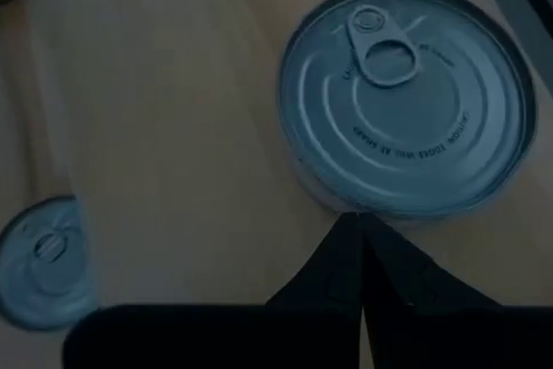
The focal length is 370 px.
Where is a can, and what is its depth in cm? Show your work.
Pixel: (407, 96)
Edges: (278, 100), (535, 100)
Span in the image = 535 - 278 = 257 px
Physical span ≈ 8.7 cm
Depth = focal length × physical span / span in the image = 370 × 8.7 / 257 = 12.5 cm
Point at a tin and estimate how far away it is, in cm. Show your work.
Pixel: (41, 293)
Edges: (26, 209), (49, 329)
Span in the image = √((49 - 26)² + (329 - 209)²) = 122 px
Physical span ≈ 7.9 cm
Depth = focal length × physical span / span in the image = 370 × 7.9 / 122 = 24.0 cm
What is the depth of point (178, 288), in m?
0.13
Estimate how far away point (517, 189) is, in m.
0.15
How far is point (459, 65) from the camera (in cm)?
12.8
